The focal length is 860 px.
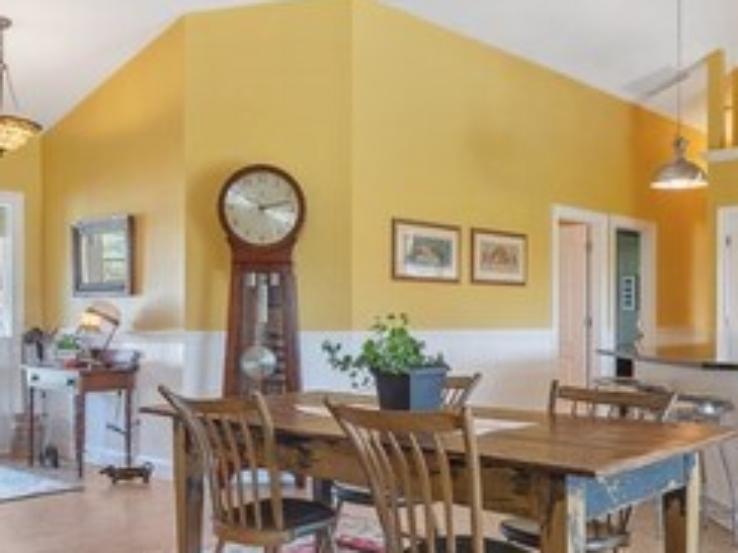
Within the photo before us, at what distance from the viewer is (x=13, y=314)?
7432mm

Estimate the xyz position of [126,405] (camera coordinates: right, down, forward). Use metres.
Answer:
(-1.74, 0.96, 6.44)

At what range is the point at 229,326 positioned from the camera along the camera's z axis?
219 inches

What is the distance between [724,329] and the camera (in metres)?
7.71

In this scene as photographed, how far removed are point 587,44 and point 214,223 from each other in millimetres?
3315

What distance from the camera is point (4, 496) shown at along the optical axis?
217 inches

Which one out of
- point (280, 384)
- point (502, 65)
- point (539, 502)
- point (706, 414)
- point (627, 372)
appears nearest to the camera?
point (539, 502)

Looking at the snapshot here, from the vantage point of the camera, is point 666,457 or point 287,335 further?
point 287,335

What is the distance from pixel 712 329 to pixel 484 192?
122 inches

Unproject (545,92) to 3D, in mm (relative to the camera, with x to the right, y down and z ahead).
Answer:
(1472, -1489, 7127)

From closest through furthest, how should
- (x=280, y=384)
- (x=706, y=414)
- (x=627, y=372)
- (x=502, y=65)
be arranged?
(x=706, y=414), (x=280, y=384), (x=502, y=65), (x=627, y=372)

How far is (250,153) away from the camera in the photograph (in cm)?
595

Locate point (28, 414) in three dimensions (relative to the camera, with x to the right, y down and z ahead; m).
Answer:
(-2.64, 1.11, 7.01)

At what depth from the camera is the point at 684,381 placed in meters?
4.40

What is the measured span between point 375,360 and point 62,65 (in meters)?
4.87

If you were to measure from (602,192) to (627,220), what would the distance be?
0.46m

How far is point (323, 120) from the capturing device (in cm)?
576

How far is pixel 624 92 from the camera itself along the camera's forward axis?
7958mm

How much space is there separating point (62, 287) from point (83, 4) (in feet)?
7.88

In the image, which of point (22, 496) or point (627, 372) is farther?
point (627, 372)

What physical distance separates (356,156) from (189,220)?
1.25 metres

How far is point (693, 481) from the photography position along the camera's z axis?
246 centimetres

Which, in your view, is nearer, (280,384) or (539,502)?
(539,502)
